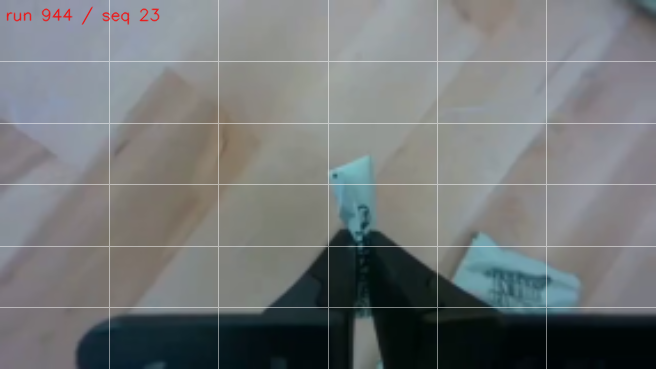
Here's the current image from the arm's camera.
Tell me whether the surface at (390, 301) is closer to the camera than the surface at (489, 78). Yes
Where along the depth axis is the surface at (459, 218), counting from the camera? 0.143 m
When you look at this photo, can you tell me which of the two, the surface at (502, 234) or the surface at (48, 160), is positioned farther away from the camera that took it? The surface at (502, 234)
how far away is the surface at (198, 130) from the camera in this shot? 0.121 m
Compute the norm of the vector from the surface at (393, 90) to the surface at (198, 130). 0.076 m
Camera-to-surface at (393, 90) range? 0.132 m
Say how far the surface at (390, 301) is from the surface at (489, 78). 0.110 m
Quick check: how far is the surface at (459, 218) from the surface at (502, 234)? 0.023 m
